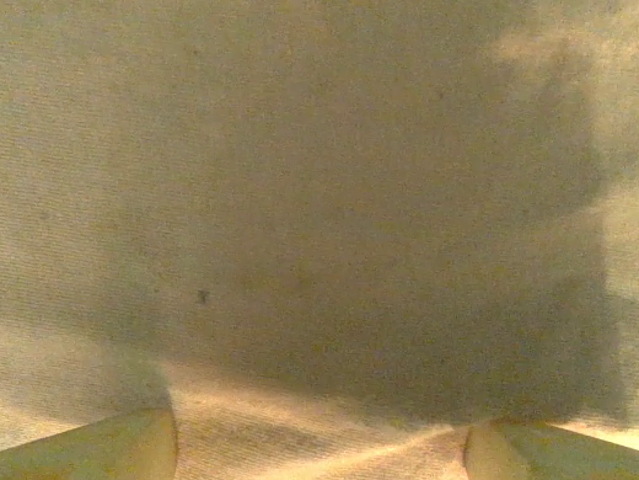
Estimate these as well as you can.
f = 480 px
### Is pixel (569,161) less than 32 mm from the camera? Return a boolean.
false

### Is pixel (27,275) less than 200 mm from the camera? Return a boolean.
true

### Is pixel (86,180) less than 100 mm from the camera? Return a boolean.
true

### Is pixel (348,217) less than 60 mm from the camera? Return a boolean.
false

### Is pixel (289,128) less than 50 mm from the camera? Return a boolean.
false

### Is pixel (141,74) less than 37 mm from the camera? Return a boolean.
false

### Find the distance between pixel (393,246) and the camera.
Close to 84 mm.

